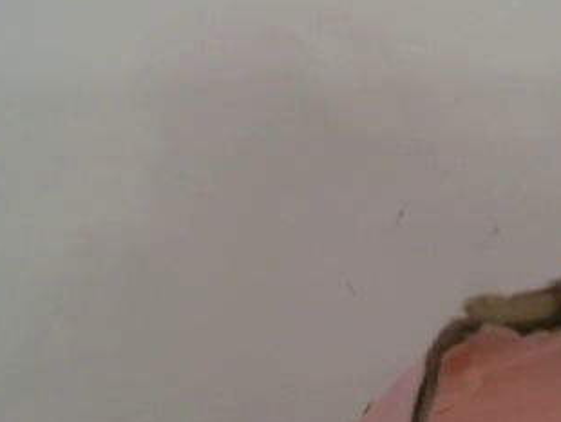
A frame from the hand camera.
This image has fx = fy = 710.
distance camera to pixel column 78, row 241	26.3 cm
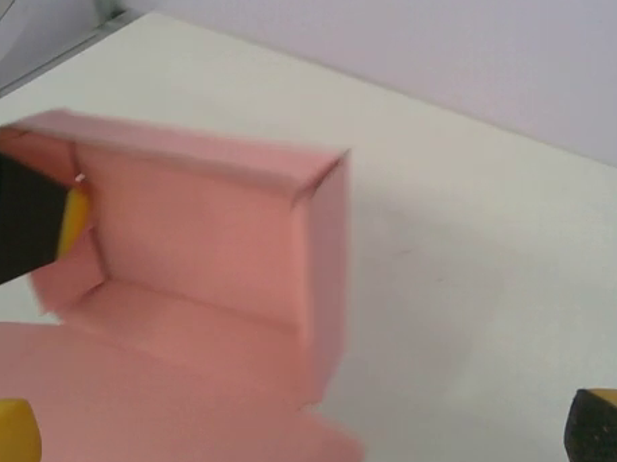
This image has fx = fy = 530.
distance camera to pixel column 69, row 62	68.5 cm
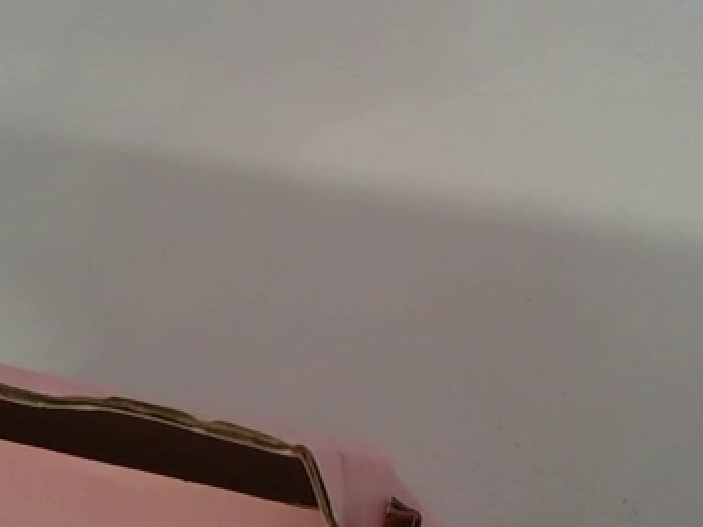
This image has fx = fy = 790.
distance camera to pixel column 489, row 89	25.0 cm
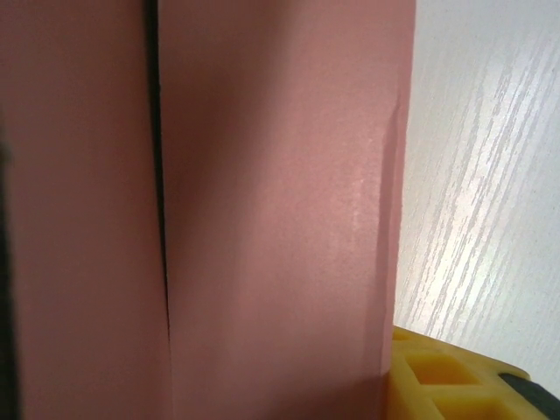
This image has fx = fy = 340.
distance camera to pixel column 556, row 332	15.4 cm
